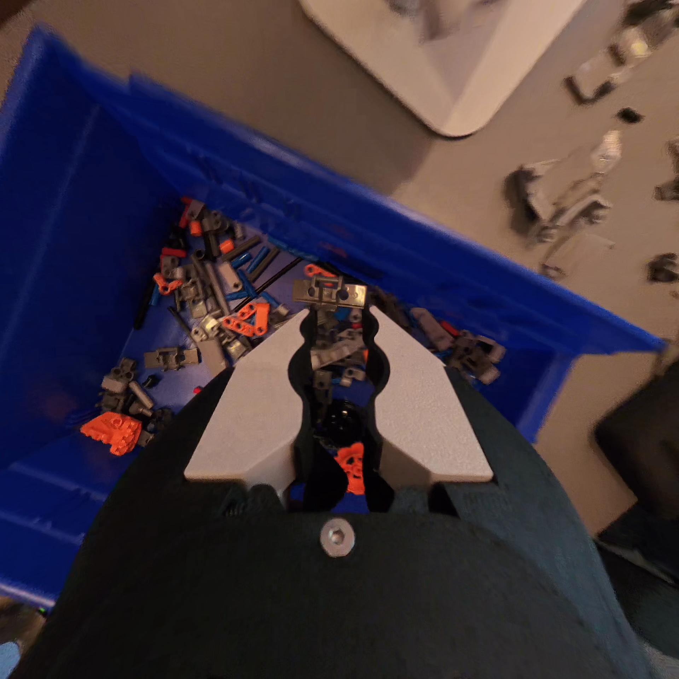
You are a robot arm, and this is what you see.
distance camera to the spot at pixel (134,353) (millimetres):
211
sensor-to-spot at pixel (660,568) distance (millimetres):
412
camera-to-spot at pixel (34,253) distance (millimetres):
130
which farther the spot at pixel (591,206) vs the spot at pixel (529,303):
spot at pixel (591,206)
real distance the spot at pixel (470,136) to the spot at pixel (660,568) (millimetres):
638
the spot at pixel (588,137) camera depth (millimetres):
218
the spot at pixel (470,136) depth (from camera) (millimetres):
213
